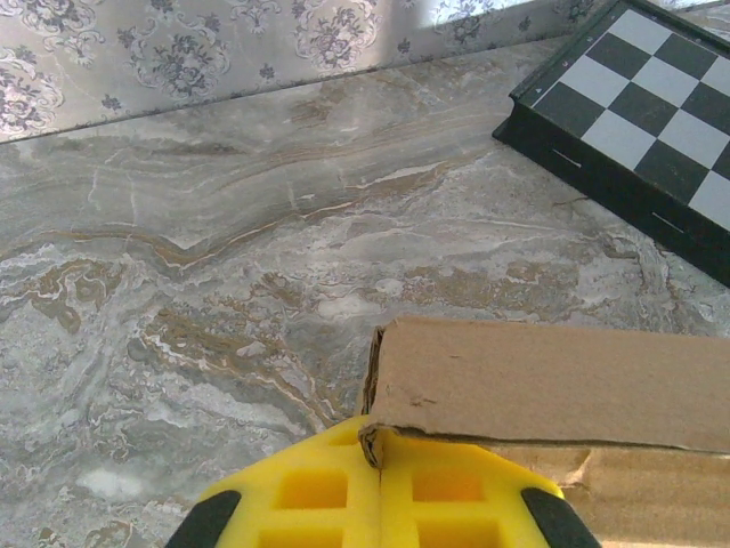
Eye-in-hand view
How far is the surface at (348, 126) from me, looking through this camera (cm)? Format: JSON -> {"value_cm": 34.8}
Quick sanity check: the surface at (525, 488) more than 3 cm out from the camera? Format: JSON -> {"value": true}
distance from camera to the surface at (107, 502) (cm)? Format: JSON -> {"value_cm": 22.6}
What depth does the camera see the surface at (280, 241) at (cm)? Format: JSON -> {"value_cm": 29.9}
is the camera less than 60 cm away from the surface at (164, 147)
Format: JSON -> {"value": true}
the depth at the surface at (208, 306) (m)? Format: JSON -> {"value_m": 0.276}
